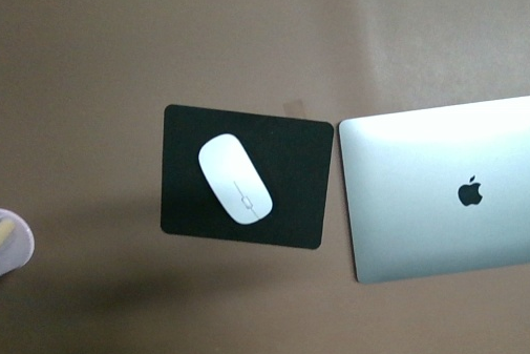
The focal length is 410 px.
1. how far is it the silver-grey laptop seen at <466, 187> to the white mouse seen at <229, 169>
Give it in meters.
About 0.290 meters.
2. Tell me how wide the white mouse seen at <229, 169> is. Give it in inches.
It measures about 2.2 inches.
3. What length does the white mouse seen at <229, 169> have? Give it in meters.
It comes to about 0.111 meters.
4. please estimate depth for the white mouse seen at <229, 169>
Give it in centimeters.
48.0 centimeters, roughly.
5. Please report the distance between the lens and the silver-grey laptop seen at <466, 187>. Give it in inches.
The camera is 19.9 inches from the silver-grey laptop seen at <466, 187>.
